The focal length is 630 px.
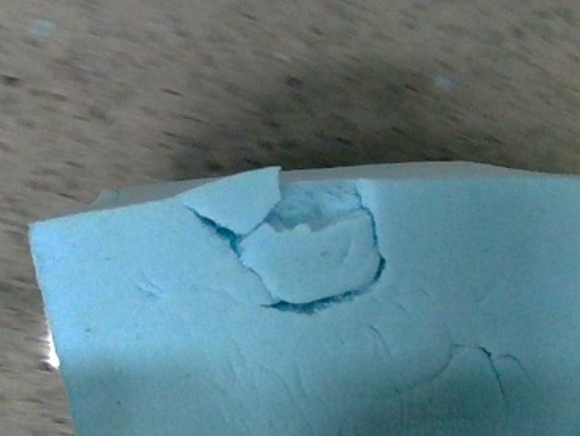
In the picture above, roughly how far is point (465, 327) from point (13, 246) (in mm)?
104

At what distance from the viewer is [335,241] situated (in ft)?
0.216

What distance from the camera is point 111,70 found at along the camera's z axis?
13.1 cm

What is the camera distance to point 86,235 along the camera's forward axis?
6.7 centimetres

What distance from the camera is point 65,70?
0.430ft

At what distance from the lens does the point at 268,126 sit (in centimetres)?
13.1

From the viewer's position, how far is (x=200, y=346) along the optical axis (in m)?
0.066

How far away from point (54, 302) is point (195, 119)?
0.071m

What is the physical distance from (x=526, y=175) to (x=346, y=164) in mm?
65

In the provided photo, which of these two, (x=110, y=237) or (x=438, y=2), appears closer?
(x=110, y=237)

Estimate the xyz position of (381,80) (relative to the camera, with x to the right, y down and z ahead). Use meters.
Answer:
(0.019, -0.028, 0.130)

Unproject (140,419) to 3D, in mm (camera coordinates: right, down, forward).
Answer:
(-16, 22, 66)

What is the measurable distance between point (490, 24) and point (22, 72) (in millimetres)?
97

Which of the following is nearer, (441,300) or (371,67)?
(441,300)

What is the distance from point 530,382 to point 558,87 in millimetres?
82

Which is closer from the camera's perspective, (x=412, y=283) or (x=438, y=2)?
(x=412, y=283)

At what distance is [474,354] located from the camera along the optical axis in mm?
66

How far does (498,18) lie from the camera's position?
0.129m

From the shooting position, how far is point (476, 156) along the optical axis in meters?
0.132

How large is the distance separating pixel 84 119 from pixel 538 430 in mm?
104

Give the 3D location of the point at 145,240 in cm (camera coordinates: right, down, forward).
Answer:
(-1.5, 0.2, 6.7)
